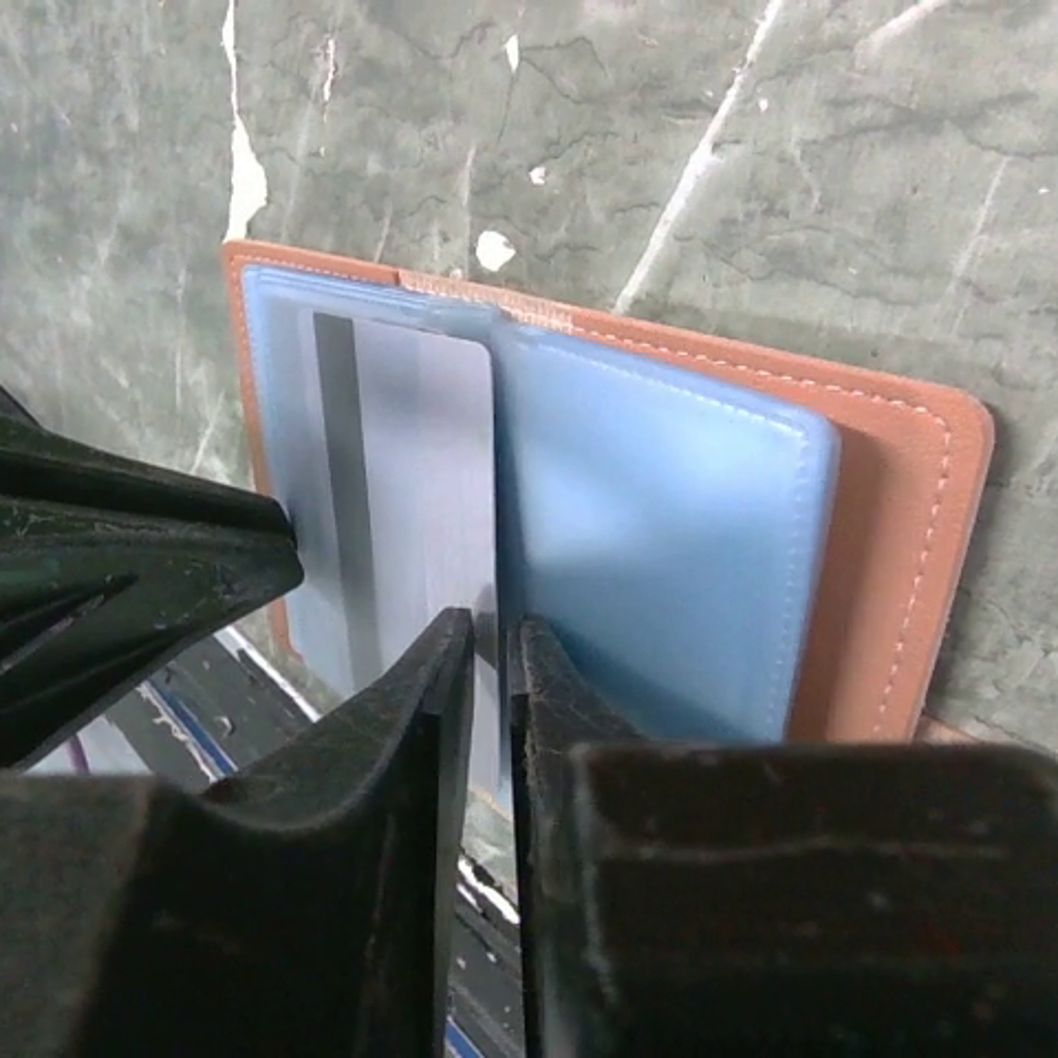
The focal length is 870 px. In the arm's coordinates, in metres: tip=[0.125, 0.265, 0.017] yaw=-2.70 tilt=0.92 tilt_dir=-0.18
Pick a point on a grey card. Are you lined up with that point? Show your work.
Grey card: pixel (393, 406)
Going straight down, the gripper lands at: (507, 620)
Offset right in the image: about -0.027 m
Offset up in the image: about 0.033 m
Image right, in the arm's axes = (cos(yaw), sin(yaw)) = (cos(-2.70), sin(-2.70)) = (-0.904, -0.427)
Image up, in the arm's axes = (-sin(yaw), cos(yaw)) = (0.427, -0.904)
Move = offset right * image right + offset up * image up = -0.027 * (-0.904, -0.427) + 0.033 * (0.427, -0.904) = (0.038, -0.018) m
Target = tip + move = (0.125, 0.265) + (0.038, -0.018) = (0.163, 0.247) m
Distance to move = sqrt(0.038^2 + (-0.018)^2) = 0.042 m
Lined up (within 0.02 m)? 0.042 >= 0.02, so no
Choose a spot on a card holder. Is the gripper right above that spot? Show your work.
Card holder: pixel (664, 490)
Going straight down, the gripper lands at: (507, 620)
Offset right in the image: about 0.032 m
Offset up in the image: about 0.033 m
Image right, in the arm's axes = (cos(yaw), sin(yaw)) = (cos(-2.70), sin(-2.70)) = (-0.904, -0.427)
Image up, in the arm's axes = (-sin(yaw), cos(yaw)) = (0.427, -0.904)
Move = offset right * image right + offset up * image up = 0.032 * (-0.904, -0.427) + 0.033 * (0.427, -0.904) = (-0.015, -0.043) m
Target = tip + move = (0.125, 0.265) + (-0.015, -0.043) = (0.110, 0.222) m
Distance to move = sqrt((-0.015)^2 + (-0.043)^2) = 0.046 m
Lined up (within 0.02 m)? 0.046 >= 0.02, so no
